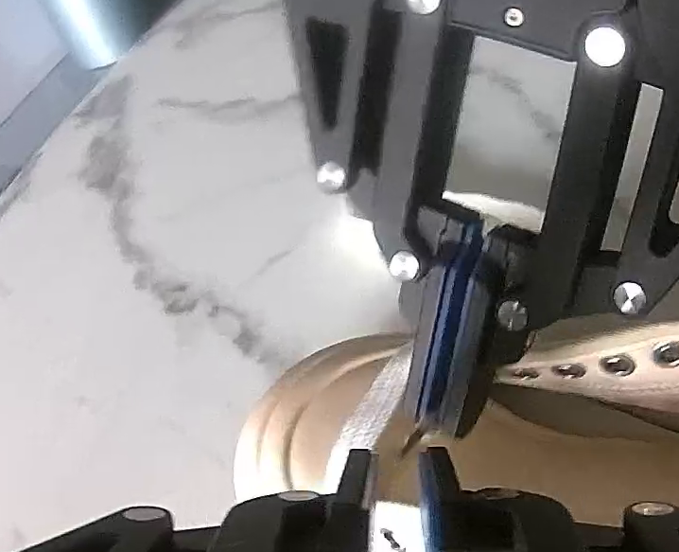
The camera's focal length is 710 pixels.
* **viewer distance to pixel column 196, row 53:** 499 mm
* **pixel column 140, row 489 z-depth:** 285 mm
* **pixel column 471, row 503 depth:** 114 mm
